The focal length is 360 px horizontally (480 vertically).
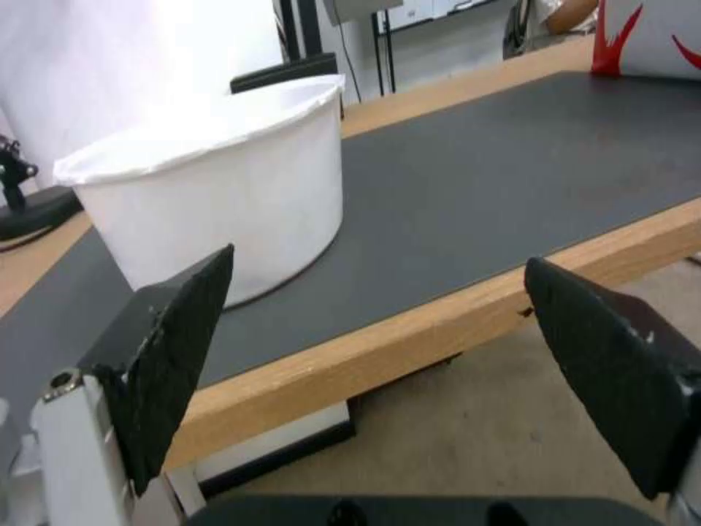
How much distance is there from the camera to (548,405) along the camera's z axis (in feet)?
3.630

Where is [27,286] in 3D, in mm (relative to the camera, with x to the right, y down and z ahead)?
(-348, 18, 380)

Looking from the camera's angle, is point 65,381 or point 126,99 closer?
point 65,381

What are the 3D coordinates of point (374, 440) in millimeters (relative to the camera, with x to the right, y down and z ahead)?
(78, 420, 1128)

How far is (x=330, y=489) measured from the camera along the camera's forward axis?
1039mm

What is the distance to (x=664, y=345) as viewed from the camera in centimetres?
7.6

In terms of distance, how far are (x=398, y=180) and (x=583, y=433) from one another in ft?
3.232

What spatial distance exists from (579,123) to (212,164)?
417mm

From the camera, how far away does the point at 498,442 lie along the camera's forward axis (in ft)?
3.439

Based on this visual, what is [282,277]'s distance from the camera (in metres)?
0.278

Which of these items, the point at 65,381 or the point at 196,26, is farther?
the point at 196,26

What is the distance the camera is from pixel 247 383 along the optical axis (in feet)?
0.731

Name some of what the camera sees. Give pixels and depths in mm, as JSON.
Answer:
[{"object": "mat", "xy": [475, 168], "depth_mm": 382}, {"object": "bowl", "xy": [212, 183], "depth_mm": 223}]

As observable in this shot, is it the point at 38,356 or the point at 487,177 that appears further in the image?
the point at 487,177

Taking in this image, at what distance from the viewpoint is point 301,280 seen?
11.26 inches

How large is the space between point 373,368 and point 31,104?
0.825 meters

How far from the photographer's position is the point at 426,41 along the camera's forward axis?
2914 millimetres

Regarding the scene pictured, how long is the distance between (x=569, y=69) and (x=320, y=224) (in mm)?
584
